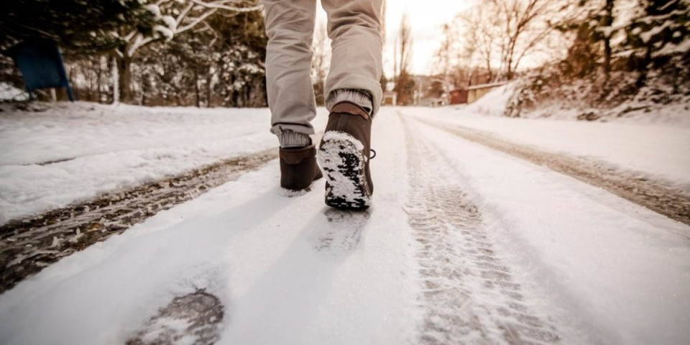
Q: What distance is there between the spot at pixel x=351, y=16 and the ribbed sock cuff at x=351, y=98? Roughly is fine. Don't use digits.
A: Twenty-two centimetres
Q: Estimate the distance that separates the brown boot at x=347, y=158 and the spot at pixel x=295, y=98. Roughly is fine. Don't use digits.
A: Twenty-eight centimetres
Q: distance from camera to the brown boot at x=347, y=158? Roughly is fine. Don't use digits.
A: Seventy-four centimetres
Q: distance camera the ribbed sock cuff at x=351, y=98
Roughly is fine. Don't use digits.
A: Eighty-one centimetres
Q: Between the spot at pixel x=366, y=65 and the spot at pixel x=295, y=145, how far is it? Roughly is fine. Don't use digits.
A: Twenty-eight centimetres
Q: Can you tell how far the spot at pixel x=351, y=16 is from the camera? Roughly is fine. Don't use digits.
A: Eighty-four centimetres
Q: The spot at pixel x=366, y=65 is how far from the camera? Roughly is fine. Don't use digits.
A: Eighty-two centimetres
Q: Along the viewing direction, how far away is the spot at pixel x=295, y=98? Roughly is fine. Don't use digits.
A: Ninety centimetres
